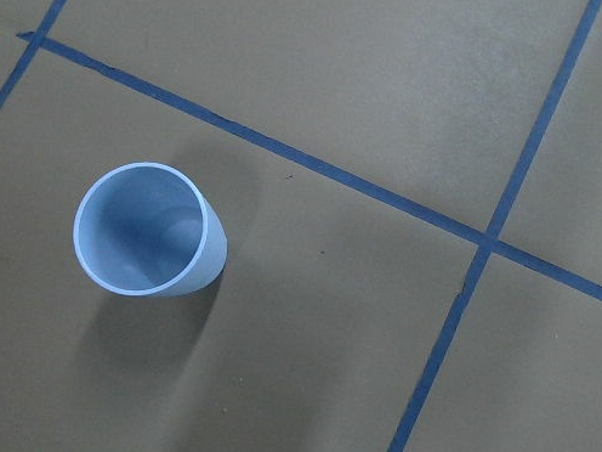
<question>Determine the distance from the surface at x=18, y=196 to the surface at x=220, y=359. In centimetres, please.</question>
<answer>about 21 centimeters</answer>
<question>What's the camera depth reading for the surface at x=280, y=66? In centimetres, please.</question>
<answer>about 46 centimeters</answer>
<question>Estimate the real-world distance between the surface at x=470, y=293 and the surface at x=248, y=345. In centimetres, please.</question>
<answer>about 17 centimeters</answer>
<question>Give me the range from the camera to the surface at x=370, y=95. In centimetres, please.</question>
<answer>about 45 centimeters</answer>
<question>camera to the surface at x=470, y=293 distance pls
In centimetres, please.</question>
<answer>about 41 centimeters</answer>
